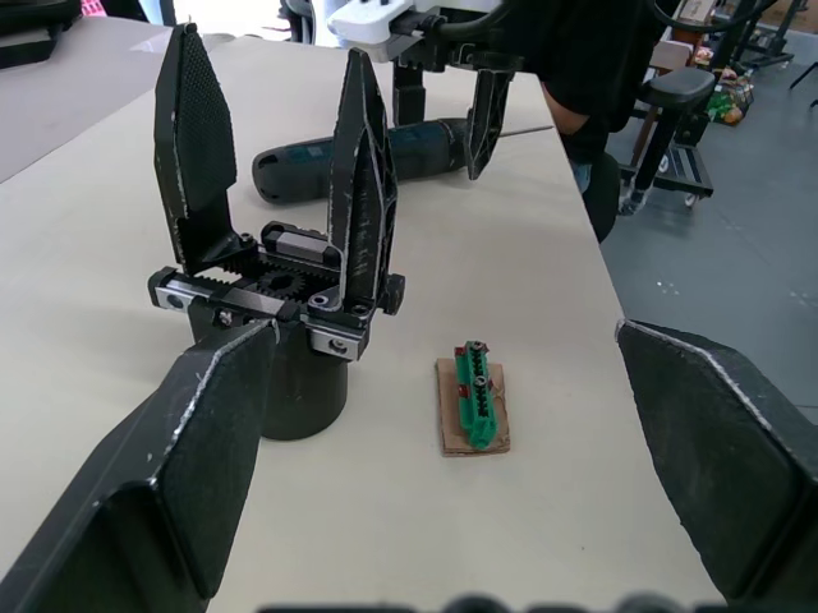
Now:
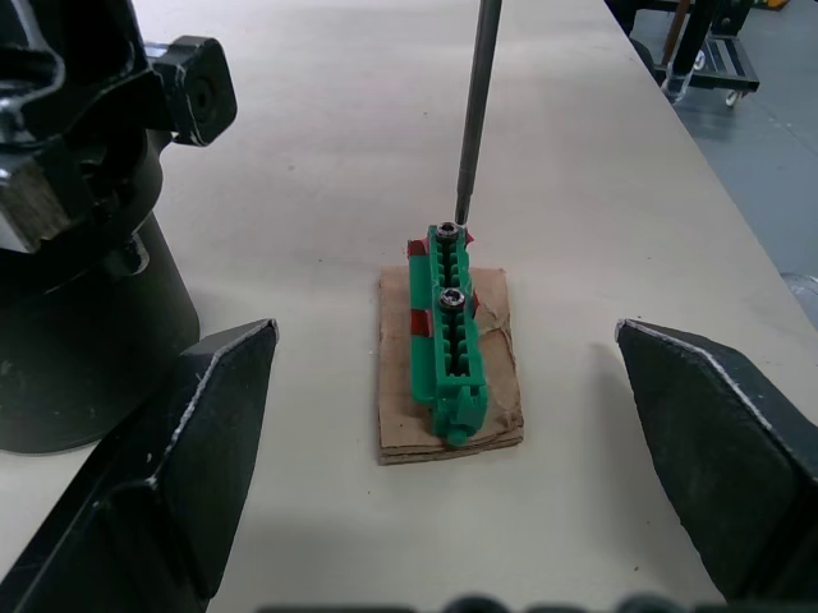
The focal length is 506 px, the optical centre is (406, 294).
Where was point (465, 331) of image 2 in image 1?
[486, 397]
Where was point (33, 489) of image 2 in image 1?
[285, 458]
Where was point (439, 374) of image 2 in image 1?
[475, 416]
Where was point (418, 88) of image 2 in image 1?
[449, 237]
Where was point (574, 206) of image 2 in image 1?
[541, 328]
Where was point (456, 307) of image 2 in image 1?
[483, 385]
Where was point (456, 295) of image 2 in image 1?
[483, 379]
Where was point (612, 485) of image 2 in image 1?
[550, 472]
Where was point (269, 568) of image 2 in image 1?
[400, 495]
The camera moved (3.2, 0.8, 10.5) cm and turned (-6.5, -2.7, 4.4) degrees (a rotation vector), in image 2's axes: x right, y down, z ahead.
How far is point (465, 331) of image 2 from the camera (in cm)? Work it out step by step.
Match in image 1: (486, 397)
Lens distortion: small
Without the rotation = (486, 397) rotated by (6.5, 2.7, -4.4) degrees = (515, 332)
Shift in x = 515 - 465 = 50 px
Pixels from centre = 515 - 406 = 109 px
Depth = (focal length * move right - pixels from centre * move ahead) / shift = (506 * 3.2 - 109 * 10.5) / 50 = (1619.2 - 1144.5) / 50 = 474.7 / 50 = 9.5 cm
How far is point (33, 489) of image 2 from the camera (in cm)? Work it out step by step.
Match in image 1: (285, 458)
Lens distortion: small
Without the rotation = (285, 458) rotated by (6.5, 2.7, -4.4) degrees = (323, 403)
Shift in x = 323 - 33 = 290 px
Pixels from centre = 323 - 406 = -83 px
Depth = (focal length * move right - pixels from centre * move ahead) / shift = (506 * 3.2 - (-83) * 10.5) / 290 = (1619.2 - (-871.5)) / 290 = 2490.7 / 290 = 8.6 cm
